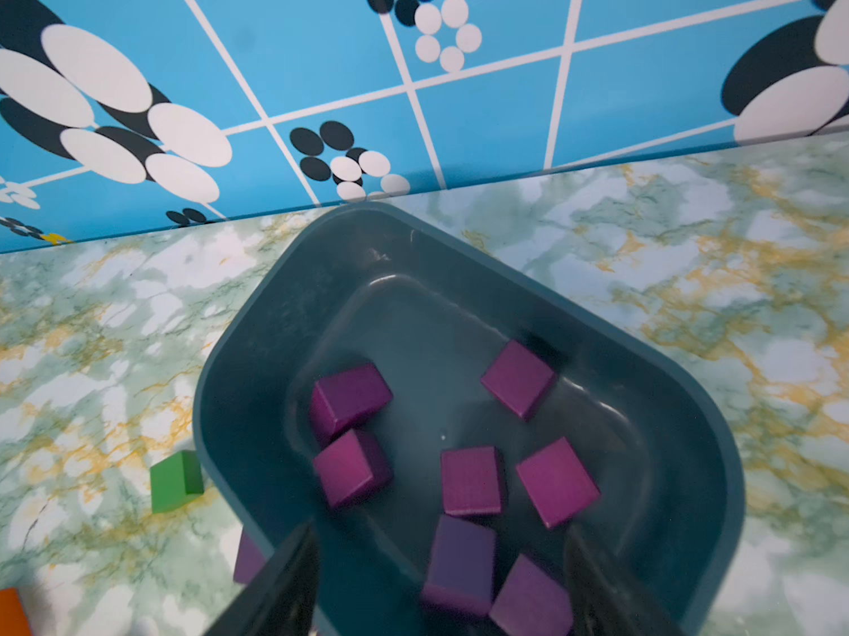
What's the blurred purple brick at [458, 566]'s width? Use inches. 1.2 in
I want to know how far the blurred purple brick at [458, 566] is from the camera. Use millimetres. 177 mm
